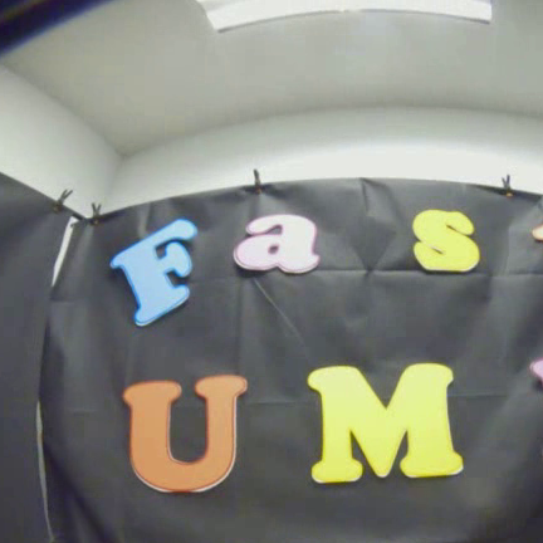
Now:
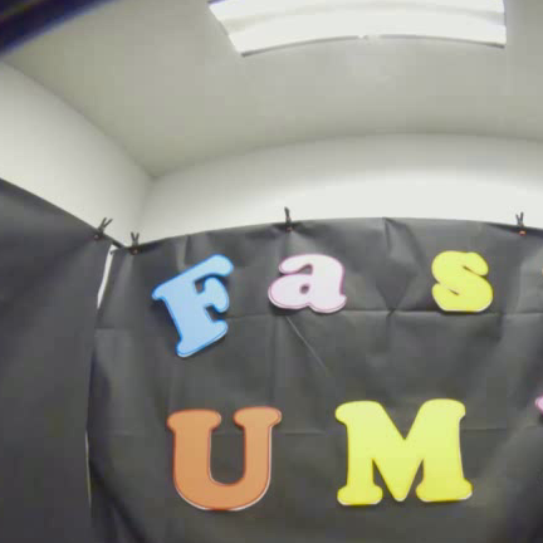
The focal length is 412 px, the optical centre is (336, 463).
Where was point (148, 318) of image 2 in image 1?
[106, 287]
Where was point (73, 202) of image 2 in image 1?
[33, 176]
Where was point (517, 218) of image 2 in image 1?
[503, 180]
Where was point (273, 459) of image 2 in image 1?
[239, 432]
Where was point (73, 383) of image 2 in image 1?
[25, 359]
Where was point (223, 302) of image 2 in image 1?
[185, 266]
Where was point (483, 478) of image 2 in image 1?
[475, 450]
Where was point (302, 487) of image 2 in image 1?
[272, 463]
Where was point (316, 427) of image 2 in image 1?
[286, 397]
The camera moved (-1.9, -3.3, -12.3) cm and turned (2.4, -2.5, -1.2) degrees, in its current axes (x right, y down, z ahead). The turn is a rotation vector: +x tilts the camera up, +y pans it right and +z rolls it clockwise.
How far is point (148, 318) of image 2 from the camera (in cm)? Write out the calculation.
Same point in image 1: (106, 287)
Lens distortion: too large to triangulate
Estimated depth ≈ 117.0 cm
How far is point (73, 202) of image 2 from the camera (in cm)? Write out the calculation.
Same point in image 1: (33, 176)
Lens distortion: too large to triangulate
Estimated depth ≈ 126.7 cm
